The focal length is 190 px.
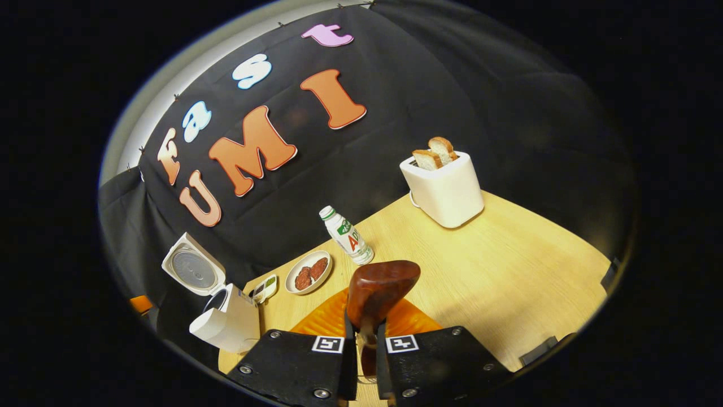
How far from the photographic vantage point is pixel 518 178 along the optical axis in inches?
23.01

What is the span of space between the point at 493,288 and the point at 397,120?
2.309 ft

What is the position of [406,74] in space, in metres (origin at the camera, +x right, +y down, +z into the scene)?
(0.182, -0.632, 0.554)

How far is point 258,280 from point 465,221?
0.983 m

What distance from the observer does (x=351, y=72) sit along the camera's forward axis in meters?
0.543

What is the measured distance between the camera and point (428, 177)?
0.339 m

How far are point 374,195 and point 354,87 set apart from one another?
53.0 centimetres

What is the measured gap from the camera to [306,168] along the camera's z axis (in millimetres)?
697

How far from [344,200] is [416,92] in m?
0.610

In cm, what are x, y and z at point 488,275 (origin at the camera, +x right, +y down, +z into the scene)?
(21.7, 13.3, 23.9)

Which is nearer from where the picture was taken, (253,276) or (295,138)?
(295,138)

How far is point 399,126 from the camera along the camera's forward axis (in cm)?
65.8

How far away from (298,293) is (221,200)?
2.083 feet

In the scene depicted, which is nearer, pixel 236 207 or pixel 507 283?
pixel 507 283

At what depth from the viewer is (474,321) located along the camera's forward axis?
0.182 meters

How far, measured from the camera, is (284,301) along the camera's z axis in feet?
1.633

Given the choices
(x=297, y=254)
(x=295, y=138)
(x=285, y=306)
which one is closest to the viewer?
(x=285, y=306)

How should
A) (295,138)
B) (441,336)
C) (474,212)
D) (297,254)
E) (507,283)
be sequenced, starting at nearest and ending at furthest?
(441,336) < (507,283) < (474,212) < (295,138) < (297,254)

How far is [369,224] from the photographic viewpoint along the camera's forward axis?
2.191 ft

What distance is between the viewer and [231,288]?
436 millimetres

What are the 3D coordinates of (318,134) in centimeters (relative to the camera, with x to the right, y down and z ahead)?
(-17.3, -32.2, 64.5)

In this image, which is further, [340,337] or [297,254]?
[297,254]

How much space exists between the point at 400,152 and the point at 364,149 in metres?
0.153
